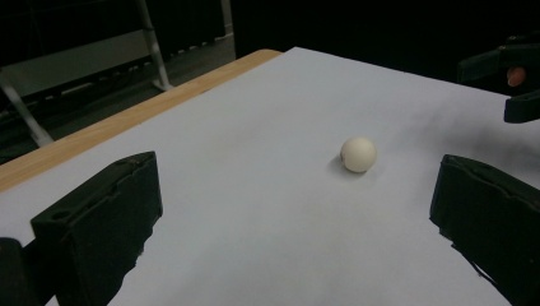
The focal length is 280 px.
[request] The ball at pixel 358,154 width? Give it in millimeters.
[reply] ~38 millimeters
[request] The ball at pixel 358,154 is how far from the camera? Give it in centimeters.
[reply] ~29.6 centimeters
